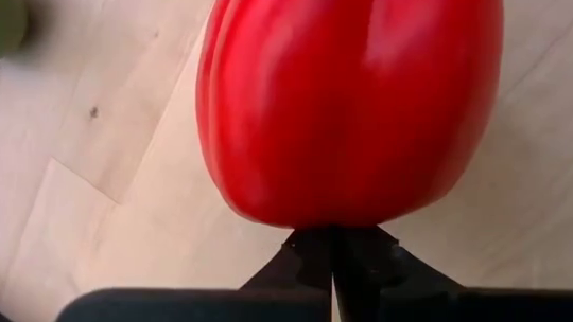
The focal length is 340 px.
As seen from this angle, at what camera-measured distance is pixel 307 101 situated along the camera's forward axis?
74 millimetres

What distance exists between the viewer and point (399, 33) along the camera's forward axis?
70 millimetres

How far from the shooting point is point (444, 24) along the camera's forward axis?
0.070m

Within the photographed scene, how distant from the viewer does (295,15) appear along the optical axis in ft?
0.230

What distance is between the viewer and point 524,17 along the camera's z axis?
117 mm

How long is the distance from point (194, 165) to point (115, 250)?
0.226 feet

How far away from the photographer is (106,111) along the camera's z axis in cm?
16.7

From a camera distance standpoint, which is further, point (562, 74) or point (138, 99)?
point (138, 99)

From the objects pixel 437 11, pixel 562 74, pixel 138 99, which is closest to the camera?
pixel 437 11

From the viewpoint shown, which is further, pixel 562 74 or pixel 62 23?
pixel 62 23

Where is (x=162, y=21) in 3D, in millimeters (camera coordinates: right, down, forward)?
(-54, -61, 152)

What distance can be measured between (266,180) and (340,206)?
1.9 centimetres

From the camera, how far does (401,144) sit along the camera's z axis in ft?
0.256

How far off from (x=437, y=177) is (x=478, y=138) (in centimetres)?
1.7

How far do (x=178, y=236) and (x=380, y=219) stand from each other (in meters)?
0.115

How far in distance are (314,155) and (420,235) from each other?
8.5cm

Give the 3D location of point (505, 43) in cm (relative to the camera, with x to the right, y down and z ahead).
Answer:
(7.9, -4.2, 12.0)

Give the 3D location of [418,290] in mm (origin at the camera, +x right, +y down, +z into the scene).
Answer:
(21, 21, 54)

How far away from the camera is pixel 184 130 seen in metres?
0.159

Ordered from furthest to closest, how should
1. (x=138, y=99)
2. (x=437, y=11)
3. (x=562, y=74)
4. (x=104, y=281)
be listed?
(x=104, y=281)
(x=138, y=99)
(x=562, y=74)
(x=437, y=11)

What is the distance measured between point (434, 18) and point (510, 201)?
0.094 m

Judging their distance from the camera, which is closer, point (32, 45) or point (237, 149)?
point (237, 149)

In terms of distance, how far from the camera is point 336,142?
0.078 meters
